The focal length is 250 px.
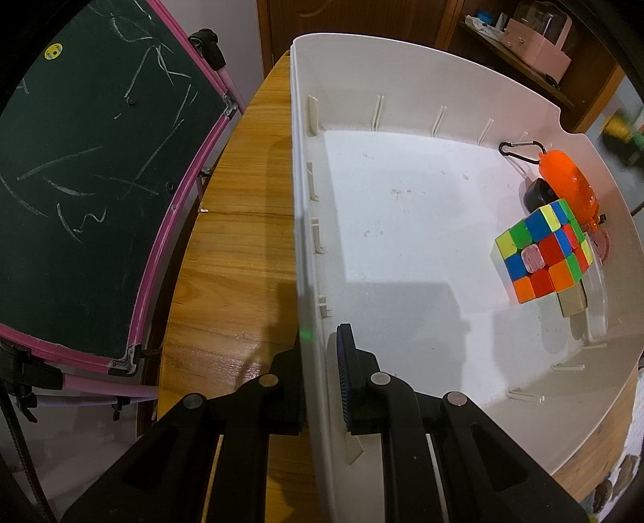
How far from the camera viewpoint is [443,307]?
0.139 metres

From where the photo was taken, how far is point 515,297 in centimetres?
14.1

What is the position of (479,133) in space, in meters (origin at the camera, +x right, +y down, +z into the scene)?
(0.157, -0.135, 0.183)

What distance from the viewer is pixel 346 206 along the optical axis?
16.0 cm

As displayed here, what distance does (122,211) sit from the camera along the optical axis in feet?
0.757

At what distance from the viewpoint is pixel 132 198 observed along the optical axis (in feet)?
0.797

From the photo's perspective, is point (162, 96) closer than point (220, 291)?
No

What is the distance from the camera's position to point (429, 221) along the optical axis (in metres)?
0.159

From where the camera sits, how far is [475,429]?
0.052m

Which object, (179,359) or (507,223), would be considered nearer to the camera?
(179,359)

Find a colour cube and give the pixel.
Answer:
(541, 258)

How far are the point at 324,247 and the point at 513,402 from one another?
17.2 centimetres

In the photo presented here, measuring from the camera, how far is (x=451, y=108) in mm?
161

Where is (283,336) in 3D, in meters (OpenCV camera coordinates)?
(-0.022, 0.038, 0.134)

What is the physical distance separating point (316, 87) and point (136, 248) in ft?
0.941

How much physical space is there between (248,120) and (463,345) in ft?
0.827

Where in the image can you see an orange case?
(568, 181)

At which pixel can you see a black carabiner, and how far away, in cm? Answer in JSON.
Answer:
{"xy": [519, 151], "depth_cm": 19.6}

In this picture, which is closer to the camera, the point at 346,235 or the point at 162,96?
the point at 346,235

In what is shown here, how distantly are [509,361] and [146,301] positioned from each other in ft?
1.313
